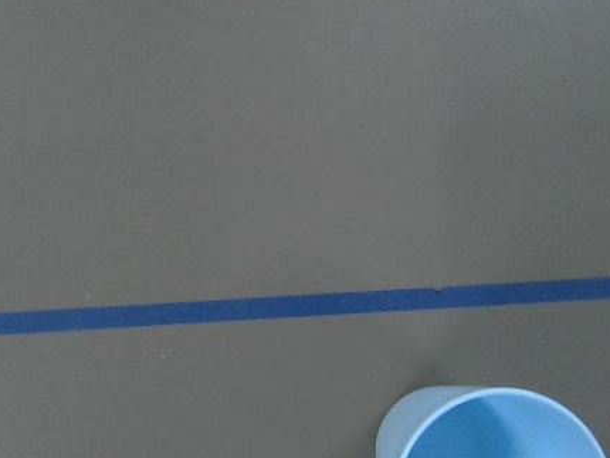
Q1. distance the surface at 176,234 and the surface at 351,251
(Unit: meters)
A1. I'd say 0.082 meters.

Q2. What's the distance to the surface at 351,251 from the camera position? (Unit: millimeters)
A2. Depth: 310 millimeters.

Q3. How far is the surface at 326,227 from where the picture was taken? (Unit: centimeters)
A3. The camera is 31.0 centimeters from the surface at 326,227.

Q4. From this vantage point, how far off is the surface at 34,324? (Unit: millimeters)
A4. Roughly 296 millimeters from the viewpoint.

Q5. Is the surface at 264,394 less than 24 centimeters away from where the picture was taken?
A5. no

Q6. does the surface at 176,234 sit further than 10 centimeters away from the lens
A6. yes

